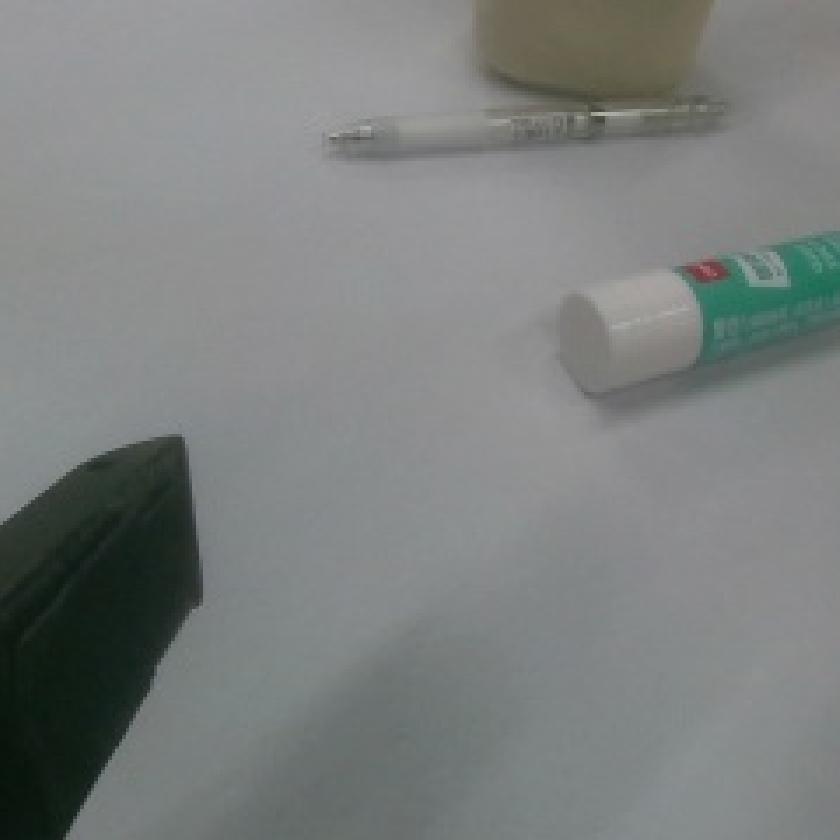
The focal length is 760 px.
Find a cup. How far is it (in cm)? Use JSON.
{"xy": [589, 47], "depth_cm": 26.2}
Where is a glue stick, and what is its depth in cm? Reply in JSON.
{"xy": [663, 323], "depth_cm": 17.8}
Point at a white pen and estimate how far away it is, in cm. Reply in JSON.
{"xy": [568, 120], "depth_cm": 25.9}
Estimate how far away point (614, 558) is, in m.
0.163
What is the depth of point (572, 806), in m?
0.131
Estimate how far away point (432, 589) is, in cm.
15.4
